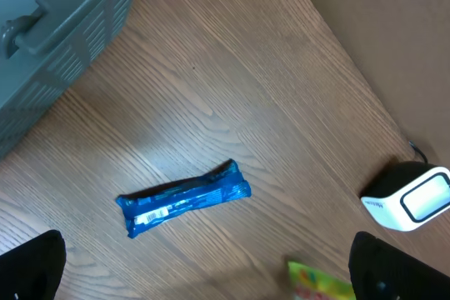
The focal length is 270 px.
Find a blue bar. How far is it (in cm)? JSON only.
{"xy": [183, 198], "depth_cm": 38.8}
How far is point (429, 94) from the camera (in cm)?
43.1
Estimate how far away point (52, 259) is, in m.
0.09
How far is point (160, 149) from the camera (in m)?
0.41
